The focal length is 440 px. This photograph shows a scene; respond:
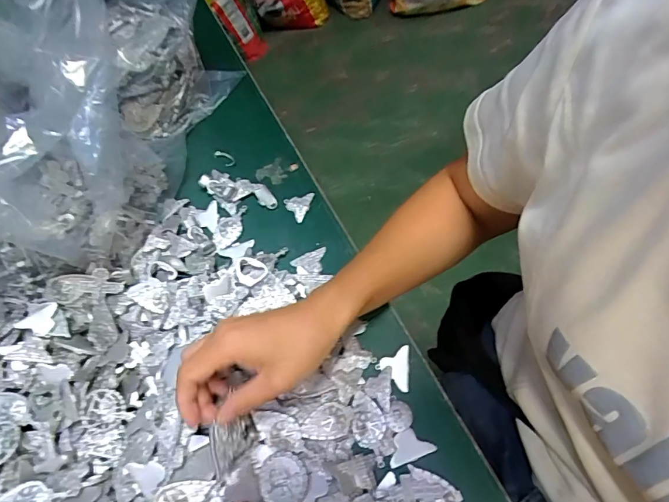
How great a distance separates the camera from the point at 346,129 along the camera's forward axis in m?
1.48

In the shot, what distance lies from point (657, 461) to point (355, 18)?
1870mm

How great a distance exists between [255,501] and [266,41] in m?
1.78

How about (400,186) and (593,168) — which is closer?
(593,168)

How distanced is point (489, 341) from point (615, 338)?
0.26 metres

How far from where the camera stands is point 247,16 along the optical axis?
63.63 inches

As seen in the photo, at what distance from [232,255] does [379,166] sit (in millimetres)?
1035

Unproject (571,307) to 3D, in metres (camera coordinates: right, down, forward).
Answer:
(0.135, 0.033, 0.258)

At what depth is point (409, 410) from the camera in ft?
1.16

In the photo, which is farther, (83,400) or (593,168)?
(83,400)

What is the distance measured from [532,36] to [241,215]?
164.7cm

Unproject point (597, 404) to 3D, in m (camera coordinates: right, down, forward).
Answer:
(0.149, 0.087, 0.255)

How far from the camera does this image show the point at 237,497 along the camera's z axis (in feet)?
1.02

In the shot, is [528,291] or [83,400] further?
[83,400]

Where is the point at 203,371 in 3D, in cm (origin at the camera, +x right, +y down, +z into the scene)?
(-8.8, 8.1, 28.9)

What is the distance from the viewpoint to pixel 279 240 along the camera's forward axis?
43.5cm

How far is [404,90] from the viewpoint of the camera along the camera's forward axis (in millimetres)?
1497

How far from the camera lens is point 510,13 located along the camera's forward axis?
1646 millimetres

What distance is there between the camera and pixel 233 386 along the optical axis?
12.88 inches

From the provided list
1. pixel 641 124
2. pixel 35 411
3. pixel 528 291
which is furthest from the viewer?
pixel 35 411

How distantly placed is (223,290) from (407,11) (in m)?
1.62

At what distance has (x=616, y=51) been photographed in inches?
8.64

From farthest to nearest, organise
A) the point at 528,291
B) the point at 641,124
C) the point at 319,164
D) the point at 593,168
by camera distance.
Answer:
the point at 319,164 > the point at 528,291 > the point at 593,168 > the point at 641,124
